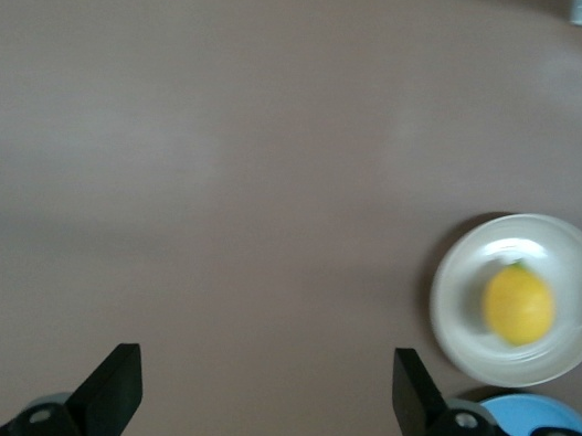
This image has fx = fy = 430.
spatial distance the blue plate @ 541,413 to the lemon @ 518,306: 16.1 centimetres
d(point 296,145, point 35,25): 31.6 centimetres
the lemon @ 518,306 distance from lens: 43.5 centimetres
